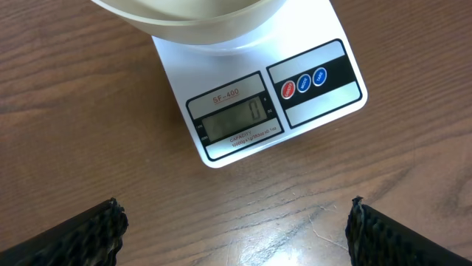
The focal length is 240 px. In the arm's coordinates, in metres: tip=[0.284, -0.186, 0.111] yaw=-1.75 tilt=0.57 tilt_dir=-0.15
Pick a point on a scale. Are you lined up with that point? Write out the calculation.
Scale: at (266, 84)
Where the gripper would land: (239, 186)
Offset right in the picture ≈ 0.022 m
Offset up in the picture ≈ 0.085 m
Picture right, in the arm's axes = (cos(yaw), sin(yaw)) = (cos(-1.75), sin(-1.75)) = (-0.178, -0.984)
Picture up, in the arm's axes = (-sin(yaw), cos(yaw)) = (0.984, -0.178)
Move = offset right × picture right + offset up × picture up = 0.022 × (-0.178, -0.984) + 0.085 × (0.984, -0.178) = (0.080, -0.037) m
Goal = tip + move = (0.284, -0.186) + (0.080, -0.037) = (0.364, -0.223) m
Distance to move = √(0.080² + (-0.037)²) = 0.088 m
Lined up (within 0.02 m)? 0.088 ≥ 0.02, so no
